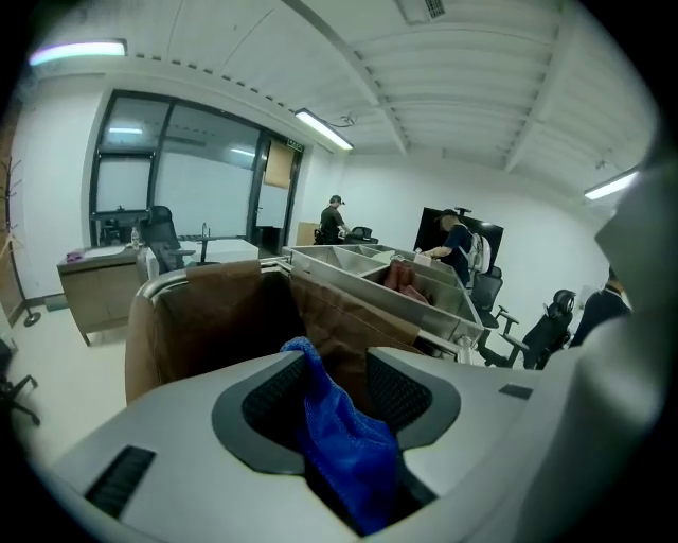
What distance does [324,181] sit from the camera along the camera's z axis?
3.494 meters

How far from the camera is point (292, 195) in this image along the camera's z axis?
10.806ft

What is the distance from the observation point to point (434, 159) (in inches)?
94.76

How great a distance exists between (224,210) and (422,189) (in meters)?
3.615

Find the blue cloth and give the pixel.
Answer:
(344,430)

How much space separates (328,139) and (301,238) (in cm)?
227.9

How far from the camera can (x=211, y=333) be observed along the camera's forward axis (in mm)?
275

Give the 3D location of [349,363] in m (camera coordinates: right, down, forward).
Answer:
(0.020, 0.163, 0.253)

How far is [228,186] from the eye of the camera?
226.4 cm

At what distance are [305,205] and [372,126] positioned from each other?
204.2 centimetres

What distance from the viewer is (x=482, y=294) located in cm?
206.3

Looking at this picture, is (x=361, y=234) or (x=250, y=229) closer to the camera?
(x=361, y=234)

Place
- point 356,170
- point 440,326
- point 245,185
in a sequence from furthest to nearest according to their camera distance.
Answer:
point 356,170
point 245,185
point 440,326

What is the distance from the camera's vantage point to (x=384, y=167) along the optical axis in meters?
2.937

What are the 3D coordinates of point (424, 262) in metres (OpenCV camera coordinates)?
(0.469, -0.036, 0.805)

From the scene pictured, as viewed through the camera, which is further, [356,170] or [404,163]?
[356,170]

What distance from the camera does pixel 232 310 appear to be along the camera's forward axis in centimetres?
30.9

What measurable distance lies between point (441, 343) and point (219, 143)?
3405mm
